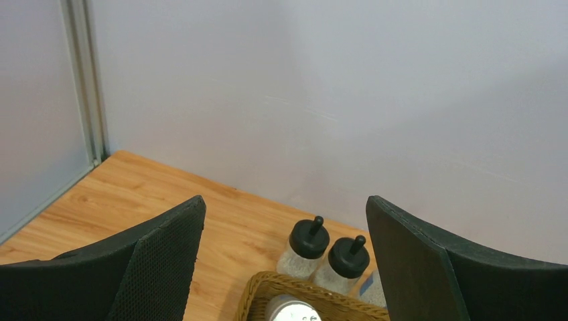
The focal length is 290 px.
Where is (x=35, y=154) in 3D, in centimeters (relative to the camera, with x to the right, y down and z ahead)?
(-43.1, -1.6, 48.5)

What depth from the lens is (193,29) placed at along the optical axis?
46.7 cm

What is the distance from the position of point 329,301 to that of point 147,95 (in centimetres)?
49.3

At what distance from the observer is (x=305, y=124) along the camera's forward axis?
0.531 m

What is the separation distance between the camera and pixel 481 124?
47.7cm

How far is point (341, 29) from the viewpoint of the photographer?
0.432m

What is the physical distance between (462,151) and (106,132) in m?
0.712

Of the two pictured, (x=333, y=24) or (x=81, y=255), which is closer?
(x=81, y=255)

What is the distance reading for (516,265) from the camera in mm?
62

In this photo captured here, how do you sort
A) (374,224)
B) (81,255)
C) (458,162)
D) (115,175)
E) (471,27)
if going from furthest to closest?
(115,175)
(458,162)
(471,27)
(374,224)
(81,255)

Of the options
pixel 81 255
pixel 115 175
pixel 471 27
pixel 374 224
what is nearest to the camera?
pixel 81 255

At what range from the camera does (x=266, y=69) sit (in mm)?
486

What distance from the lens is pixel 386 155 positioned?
54.0 centimetres

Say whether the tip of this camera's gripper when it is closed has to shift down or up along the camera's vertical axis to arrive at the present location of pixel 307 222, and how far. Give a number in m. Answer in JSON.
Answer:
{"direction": "down", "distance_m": 0.078}

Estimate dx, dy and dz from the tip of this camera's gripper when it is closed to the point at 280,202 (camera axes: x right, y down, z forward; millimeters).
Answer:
(-19, 70, 501)

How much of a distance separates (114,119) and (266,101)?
0.336 meters

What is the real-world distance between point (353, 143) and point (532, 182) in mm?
331

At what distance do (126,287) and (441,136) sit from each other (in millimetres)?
532

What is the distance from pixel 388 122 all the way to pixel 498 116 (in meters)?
0.170

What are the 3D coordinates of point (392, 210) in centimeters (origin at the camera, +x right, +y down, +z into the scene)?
(4.3, 1.9, 11.8)

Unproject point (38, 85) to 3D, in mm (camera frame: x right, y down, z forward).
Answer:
(-397, -124, 452)

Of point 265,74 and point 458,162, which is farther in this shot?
point 458,162

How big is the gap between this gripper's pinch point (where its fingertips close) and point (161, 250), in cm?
6.9

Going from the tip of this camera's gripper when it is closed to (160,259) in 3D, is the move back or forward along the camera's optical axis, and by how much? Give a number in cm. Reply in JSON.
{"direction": "back", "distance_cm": 5.7}

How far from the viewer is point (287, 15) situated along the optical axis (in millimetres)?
433

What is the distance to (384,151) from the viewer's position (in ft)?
1.757

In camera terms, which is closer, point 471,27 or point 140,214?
point 471,27
